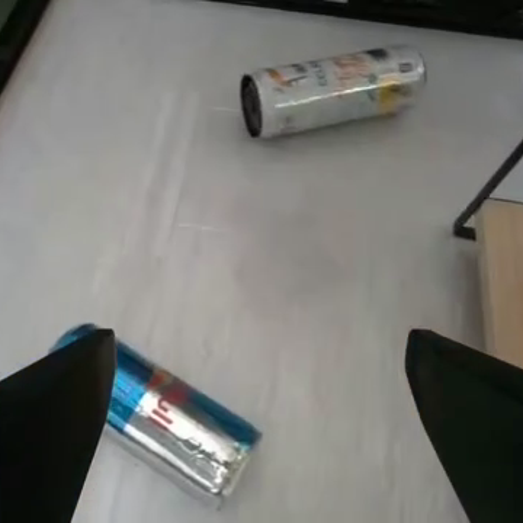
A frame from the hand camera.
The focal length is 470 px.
The blue can seen at x=167, y=422: still ahead of the fingertips after they advance 9 cm in the direction they face? -> yes
Camera view: the blue can seen at x=167, y=422 left or right of the gripper? -> left
